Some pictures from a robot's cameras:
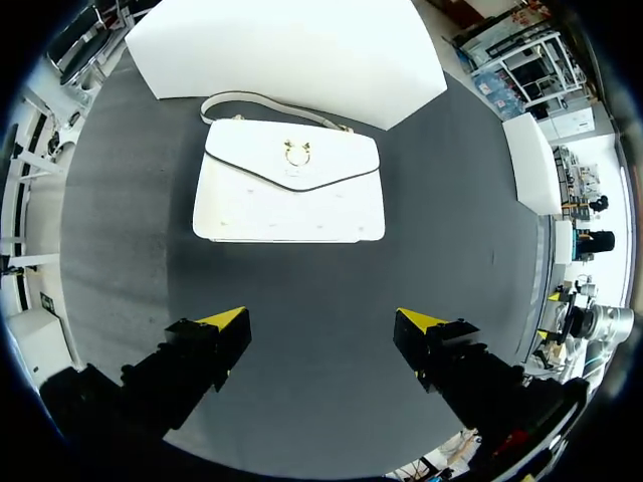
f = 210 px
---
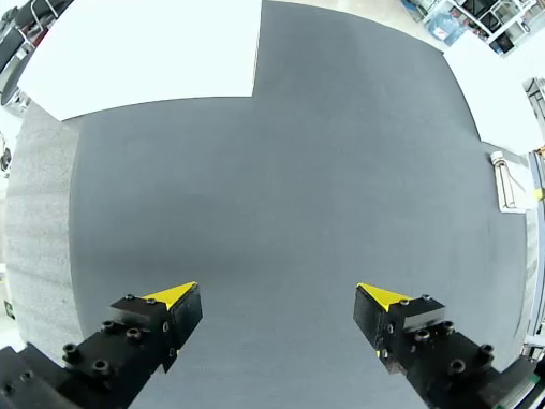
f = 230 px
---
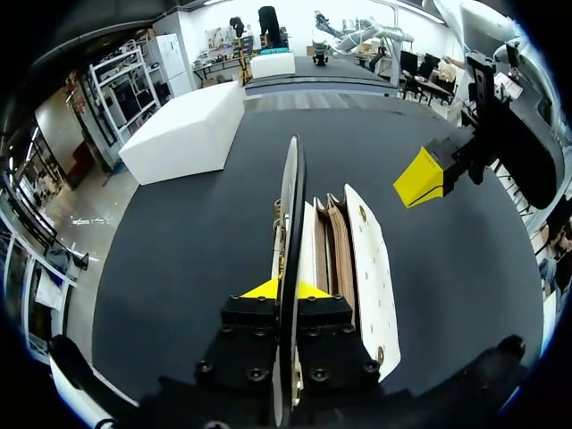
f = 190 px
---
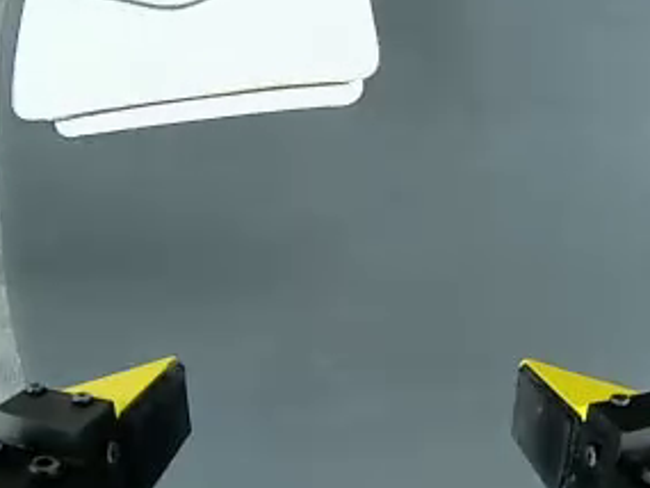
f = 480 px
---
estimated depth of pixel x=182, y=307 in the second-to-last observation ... 26 centimeters.
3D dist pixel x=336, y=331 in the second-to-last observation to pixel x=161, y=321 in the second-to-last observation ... 33 centimeters.
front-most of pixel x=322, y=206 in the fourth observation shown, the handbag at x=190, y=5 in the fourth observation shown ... The handbag at x=190, y=5 in the fourth observation shown.
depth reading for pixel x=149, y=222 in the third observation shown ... 38 centimeters.
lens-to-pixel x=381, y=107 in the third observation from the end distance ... 35 centimeters.
